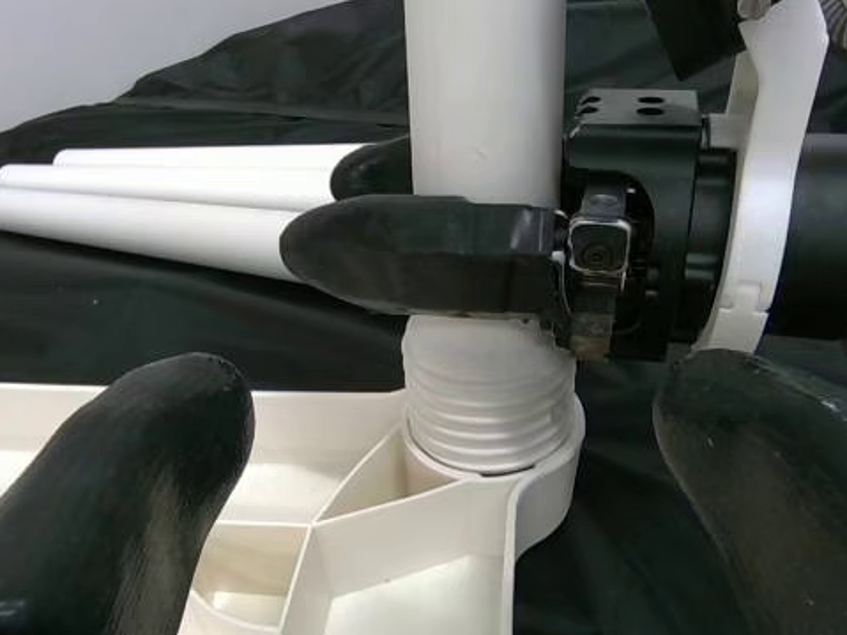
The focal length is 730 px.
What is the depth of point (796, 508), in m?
0.07
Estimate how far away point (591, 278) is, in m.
0.14
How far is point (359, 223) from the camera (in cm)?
14.9
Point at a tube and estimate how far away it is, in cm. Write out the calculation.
Pixel: (220, 237)
Endpoints: (124, 251), (130, 198)
Size in pixels = sqrt((130 - 124)^2 + (251 - 198)^2) = 53 px
Real size ≈ 2.6 cm
Depth = focal length * real size / size in pixels = 730 * 2.6 / 53 = 35.8 cm
